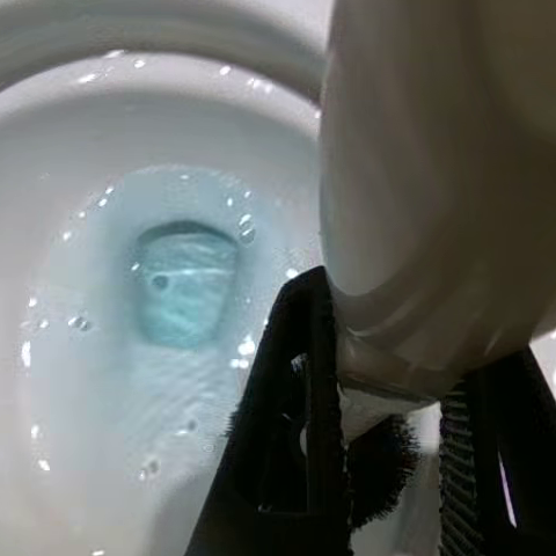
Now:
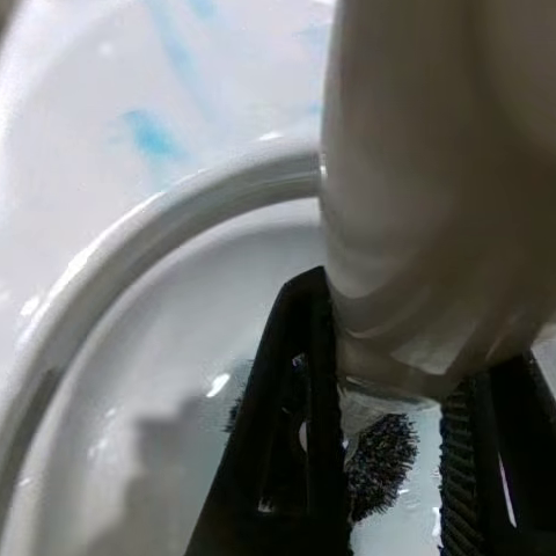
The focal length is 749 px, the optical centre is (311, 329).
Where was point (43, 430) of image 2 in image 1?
out of view
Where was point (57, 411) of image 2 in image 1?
out of view
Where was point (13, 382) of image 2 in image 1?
out of view
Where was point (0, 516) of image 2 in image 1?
out of view
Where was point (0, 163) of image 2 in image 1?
out of view
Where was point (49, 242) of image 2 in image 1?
out of view
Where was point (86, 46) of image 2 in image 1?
out of view
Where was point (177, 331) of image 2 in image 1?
out of view
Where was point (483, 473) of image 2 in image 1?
on the gripper
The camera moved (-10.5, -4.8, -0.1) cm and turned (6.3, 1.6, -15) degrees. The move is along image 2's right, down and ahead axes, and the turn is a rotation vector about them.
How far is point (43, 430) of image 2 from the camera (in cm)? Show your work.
In image 1: out of view, so can't triangulate
Estimated depth ≈ 31.9 cm
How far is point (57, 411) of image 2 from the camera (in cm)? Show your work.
In image 1: out of view, so can't triangulate
Estimated depth ≈ 32.4 cm
